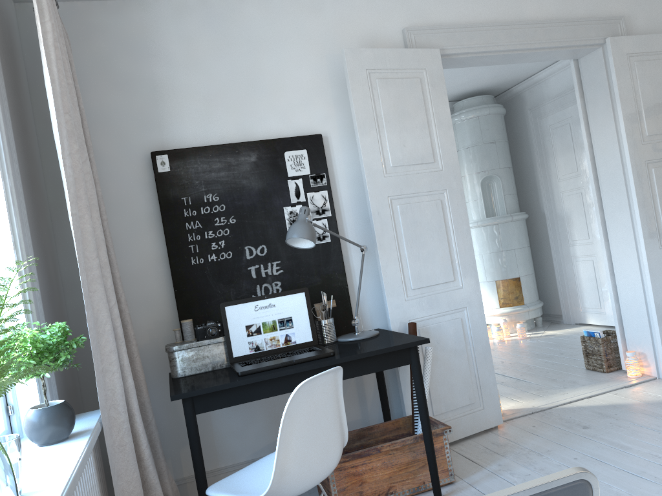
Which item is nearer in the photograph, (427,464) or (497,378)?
(427,464)

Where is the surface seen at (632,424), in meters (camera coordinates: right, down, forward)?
(1.68, 0.93, 3.19)

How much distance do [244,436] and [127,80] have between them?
6.63 ft

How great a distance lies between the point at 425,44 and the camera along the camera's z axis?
11.5 ft

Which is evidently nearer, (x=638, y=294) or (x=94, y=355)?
(x=94, y=355)

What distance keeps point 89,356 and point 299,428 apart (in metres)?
1.54

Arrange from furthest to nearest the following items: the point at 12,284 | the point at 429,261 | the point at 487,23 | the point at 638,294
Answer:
the point at 638,294
the point at 487,23
the point at 429,261
the point at 12,284

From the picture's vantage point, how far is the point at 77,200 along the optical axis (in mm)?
2210

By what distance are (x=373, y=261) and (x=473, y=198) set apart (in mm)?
3551

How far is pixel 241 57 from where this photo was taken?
323cm

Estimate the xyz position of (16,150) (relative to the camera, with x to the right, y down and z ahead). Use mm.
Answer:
(-1310, -452, 2387)

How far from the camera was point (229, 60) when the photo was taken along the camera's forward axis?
10.5 feet

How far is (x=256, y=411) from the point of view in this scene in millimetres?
3163

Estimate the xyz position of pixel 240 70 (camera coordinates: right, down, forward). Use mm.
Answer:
(-508, -1062, 3228)

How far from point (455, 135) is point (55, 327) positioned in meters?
5.62

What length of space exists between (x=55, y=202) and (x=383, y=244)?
174 cm

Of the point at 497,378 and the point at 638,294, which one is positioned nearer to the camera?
the point at 638,294

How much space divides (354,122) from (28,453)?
2.27 metres

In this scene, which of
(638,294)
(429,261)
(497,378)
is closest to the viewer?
(429,261)

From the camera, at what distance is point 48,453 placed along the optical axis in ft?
5.75

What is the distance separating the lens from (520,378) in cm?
455

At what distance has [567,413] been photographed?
3.56 metres

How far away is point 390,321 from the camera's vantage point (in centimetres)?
322
